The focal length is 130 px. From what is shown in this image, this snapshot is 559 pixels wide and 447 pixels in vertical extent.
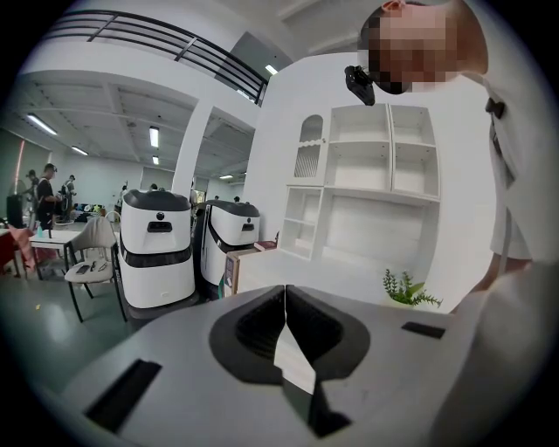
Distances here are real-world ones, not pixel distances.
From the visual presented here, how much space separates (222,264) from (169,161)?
5435mm

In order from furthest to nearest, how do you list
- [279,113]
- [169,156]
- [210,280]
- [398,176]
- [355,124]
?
[169,156] > [279,113] > [210,280] > [355,124] > [398,176]

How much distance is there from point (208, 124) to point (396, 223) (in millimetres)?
3310

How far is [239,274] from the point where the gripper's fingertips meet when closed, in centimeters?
74.1

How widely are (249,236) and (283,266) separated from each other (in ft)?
2.417

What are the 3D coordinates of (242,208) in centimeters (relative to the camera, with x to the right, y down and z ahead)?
(-40.6, -13.2, 127.5)

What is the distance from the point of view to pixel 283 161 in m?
1.477

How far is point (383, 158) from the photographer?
781 millimetres

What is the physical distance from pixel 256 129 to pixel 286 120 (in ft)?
2.252

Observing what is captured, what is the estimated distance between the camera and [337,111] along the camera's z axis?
0.791 m

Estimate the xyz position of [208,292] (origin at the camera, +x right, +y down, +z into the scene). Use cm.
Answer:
(-78.4, 74.1, 117.7)

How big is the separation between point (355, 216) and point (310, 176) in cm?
47.7

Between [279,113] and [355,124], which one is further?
[279,113]

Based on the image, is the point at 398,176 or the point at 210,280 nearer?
the point at 398,176

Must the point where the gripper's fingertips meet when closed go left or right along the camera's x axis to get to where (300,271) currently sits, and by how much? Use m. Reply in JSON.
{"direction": "right", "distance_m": 0.090}

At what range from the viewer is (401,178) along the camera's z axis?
2.388 ft

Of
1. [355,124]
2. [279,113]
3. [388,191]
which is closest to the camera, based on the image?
[388,191]

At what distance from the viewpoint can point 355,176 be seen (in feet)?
3.032

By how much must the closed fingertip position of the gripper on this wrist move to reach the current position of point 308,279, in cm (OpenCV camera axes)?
(11.8, 23.5, 50.3)

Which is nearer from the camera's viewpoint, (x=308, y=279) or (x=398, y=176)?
(x=308, y=279)

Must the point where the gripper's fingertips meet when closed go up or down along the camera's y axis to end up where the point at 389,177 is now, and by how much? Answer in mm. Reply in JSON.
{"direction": "up", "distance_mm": 299}

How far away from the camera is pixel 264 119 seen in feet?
5.896

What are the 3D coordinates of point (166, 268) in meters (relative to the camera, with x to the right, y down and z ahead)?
(-0.824, 0.333, 0.722)

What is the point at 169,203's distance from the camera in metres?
0.733

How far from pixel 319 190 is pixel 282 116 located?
141.4 centimetres

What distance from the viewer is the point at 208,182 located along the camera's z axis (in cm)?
592.8

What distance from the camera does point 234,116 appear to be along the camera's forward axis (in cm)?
161.3
